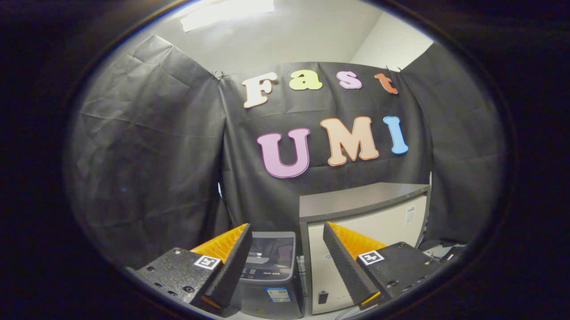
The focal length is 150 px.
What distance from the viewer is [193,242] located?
45.0 centimetres

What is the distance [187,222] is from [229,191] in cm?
37.0

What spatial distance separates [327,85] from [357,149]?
551 mm

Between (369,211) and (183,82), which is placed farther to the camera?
(183,82)

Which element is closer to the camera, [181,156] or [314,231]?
[314,231]

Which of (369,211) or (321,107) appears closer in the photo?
(369,211)

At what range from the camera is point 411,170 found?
723 millimetres

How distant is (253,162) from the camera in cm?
87.1

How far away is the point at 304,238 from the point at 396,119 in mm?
1000

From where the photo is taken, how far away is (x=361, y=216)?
284 mm

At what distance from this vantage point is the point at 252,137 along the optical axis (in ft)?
2.870

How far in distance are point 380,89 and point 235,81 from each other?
1.111 meters

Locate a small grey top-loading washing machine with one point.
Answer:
(270, 270)

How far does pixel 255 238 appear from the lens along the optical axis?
0.575 m

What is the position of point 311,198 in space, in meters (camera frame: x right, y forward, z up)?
(0.082, 0.508, -0.135)

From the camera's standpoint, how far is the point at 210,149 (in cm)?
72.5

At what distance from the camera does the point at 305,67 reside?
876mm

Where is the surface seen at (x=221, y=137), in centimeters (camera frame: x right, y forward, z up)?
(-41.4, 82.8, 20.2)
